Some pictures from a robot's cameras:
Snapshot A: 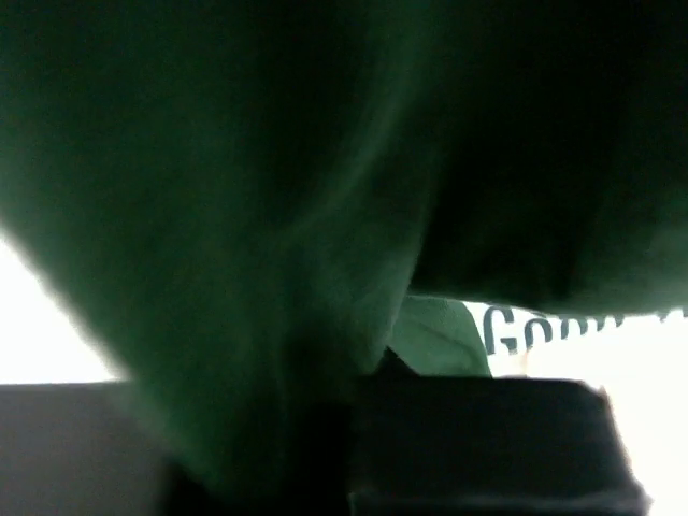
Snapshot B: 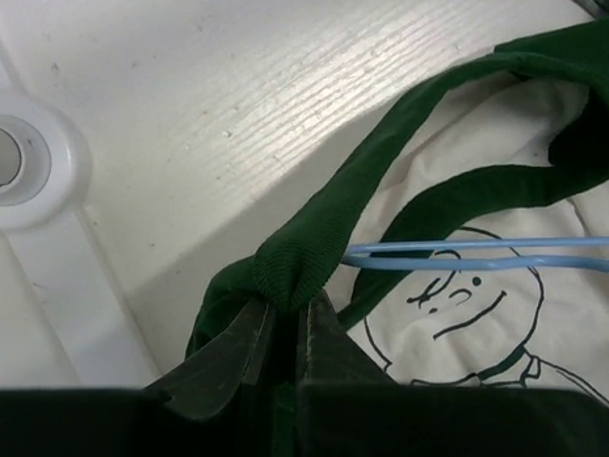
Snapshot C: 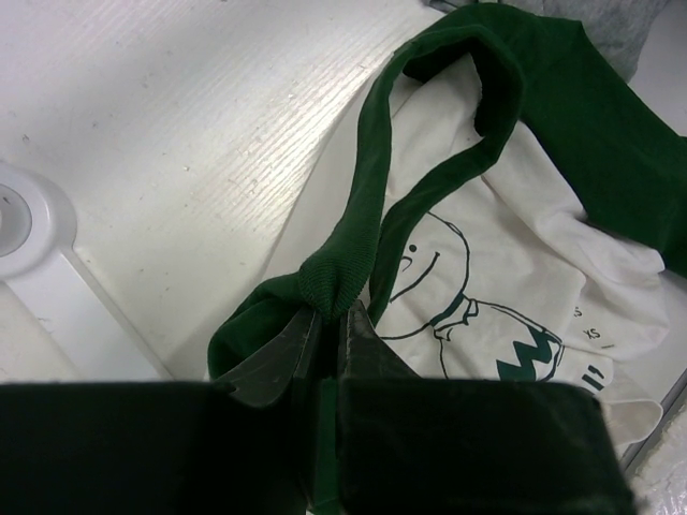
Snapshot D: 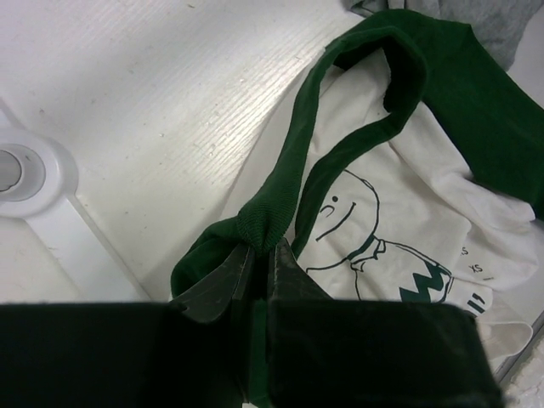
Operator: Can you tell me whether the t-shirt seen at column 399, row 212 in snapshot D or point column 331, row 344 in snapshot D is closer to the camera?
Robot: Point column 331, row 344 in snapshot D
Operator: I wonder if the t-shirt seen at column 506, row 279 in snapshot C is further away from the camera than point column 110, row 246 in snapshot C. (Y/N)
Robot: Y
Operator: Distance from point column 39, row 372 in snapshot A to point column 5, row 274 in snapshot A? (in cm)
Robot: 3.8 cm
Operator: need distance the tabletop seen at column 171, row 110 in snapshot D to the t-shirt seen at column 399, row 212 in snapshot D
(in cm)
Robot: 19.7 cm
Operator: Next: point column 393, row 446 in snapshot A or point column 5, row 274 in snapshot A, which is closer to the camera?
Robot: Point column 393, row 446 in snapshot A
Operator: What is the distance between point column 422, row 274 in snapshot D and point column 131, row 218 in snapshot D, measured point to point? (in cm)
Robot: 22.3 cm
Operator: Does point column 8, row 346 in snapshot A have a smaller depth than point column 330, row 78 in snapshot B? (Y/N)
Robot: Y
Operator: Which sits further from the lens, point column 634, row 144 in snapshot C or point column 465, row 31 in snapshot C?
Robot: Point column 634, row 144 in snapshot C
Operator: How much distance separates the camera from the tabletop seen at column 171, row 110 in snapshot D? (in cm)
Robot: 24.8 cm
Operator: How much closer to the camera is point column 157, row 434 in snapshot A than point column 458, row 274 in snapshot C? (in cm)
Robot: 22.8 cm
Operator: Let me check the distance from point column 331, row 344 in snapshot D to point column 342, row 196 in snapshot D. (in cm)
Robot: 24.1 cm
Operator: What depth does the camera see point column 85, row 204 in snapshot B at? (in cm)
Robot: 23.6 cm
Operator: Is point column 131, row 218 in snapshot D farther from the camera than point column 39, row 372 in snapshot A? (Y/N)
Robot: Y
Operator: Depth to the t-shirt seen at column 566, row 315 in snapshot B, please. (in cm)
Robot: 26.1 cm
